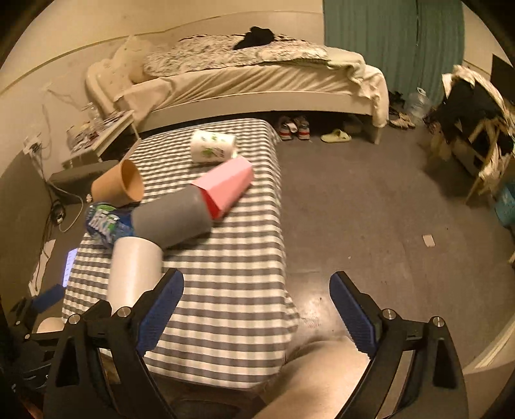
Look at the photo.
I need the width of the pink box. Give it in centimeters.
6 centimetres
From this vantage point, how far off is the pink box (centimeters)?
27 centimetres
